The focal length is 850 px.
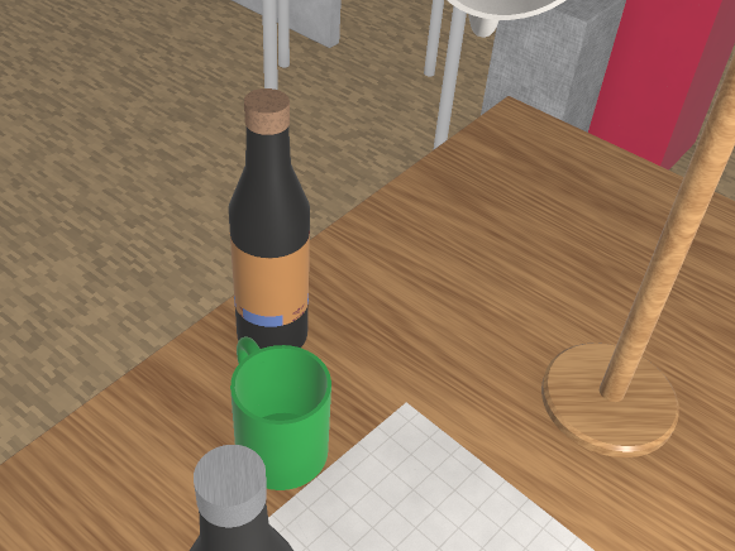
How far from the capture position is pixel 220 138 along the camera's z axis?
77.32 inches

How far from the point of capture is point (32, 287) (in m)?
1.594

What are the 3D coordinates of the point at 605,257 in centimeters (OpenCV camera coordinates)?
(23.2, -1.8, 82.3)

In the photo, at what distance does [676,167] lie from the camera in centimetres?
199.8

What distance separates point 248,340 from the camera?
2.057 feet

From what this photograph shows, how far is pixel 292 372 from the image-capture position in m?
0.628

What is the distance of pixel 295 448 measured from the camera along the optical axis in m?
0.585

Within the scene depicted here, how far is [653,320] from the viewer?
61.0 centimetres

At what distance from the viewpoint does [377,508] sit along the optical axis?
0.611 meters

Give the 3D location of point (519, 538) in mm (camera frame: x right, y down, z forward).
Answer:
(108, 187, 600)

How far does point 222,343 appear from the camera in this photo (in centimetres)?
71.6

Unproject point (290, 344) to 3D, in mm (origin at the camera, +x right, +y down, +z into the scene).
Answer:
(-63, 57, 701)
